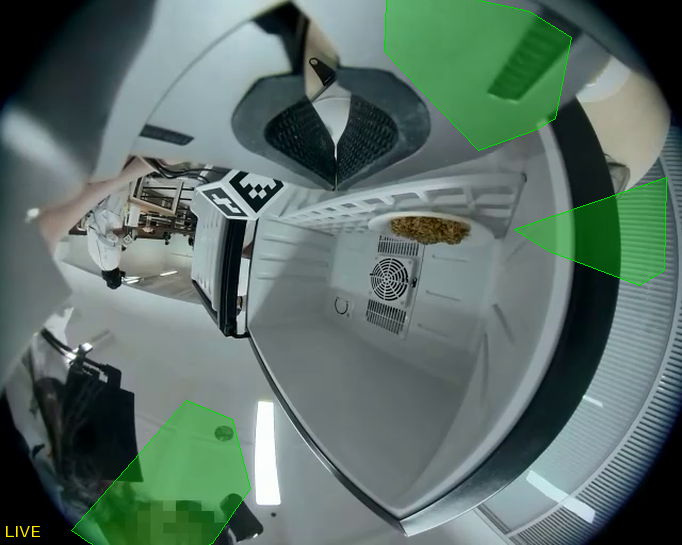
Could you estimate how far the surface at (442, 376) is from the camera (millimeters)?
204mm
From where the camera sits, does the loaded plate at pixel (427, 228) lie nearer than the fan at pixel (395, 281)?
yep
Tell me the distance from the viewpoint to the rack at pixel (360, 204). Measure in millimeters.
164mm
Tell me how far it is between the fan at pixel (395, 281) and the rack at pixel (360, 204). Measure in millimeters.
170mm
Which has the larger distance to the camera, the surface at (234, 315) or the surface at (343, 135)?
the surface at (234, 315)
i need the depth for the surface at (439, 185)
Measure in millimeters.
92mm
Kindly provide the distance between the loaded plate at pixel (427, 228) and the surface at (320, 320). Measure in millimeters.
325mm
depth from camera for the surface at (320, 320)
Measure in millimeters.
392mm
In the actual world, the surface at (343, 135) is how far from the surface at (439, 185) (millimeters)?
73mm
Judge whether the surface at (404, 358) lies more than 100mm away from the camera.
yep
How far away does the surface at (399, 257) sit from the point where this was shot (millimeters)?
289mm
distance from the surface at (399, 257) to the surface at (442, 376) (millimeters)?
219mm
